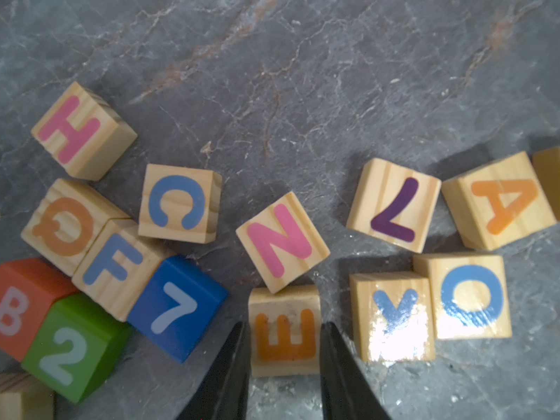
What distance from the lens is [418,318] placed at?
0.307 feet

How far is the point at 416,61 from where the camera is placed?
11.2 centimetres

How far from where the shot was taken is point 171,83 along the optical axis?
0.389 ft

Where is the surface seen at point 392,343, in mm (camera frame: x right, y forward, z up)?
(45, 94, -50)

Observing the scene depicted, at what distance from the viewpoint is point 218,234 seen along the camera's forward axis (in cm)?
11.4

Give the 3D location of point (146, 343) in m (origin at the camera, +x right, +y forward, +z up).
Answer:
(-0.063, 0.114, -0.060)

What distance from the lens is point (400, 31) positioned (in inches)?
4.46

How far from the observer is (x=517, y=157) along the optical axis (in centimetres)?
9.4

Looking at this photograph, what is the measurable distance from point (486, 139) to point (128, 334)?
190 mm

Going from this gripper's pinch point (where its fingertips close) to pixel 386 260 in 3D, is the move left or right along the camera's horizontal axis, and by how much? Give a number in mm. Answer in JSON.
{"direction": "right", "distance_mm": 48}

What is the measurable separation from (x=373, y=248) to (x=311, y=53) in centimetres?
9.4

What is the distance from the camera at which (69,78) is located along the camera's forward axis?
4.80 inches

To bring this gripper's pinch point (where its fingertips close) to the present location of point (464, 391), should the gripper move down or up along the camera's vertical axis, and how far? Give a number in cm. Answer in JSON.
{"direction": "down", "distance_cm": 2.7}

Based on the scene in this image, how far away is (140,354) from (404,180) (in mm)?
141

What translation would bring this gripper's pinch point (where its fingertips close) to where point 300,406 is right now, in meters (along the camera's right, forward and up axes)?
(0.008, 0.012, -0.035)

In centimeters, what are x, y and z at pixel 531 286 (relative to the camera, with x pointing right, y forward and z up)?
(11.4, 10.5, -3.3)

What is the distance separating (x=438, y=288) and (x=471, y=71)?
98mm

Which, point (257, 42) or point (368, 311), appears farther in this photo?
point (257, 42)

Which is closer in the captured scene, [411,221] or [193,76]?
[411,221]

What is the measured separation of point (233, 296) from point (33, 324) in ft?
0.273

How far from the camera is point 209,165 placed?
0.116 m

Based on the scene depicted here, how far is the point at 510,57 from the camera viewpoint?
0.360 ft

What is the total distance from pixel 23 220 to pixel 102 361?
0.079 metres

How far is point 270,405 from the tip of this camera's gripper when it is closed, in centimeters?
3.8
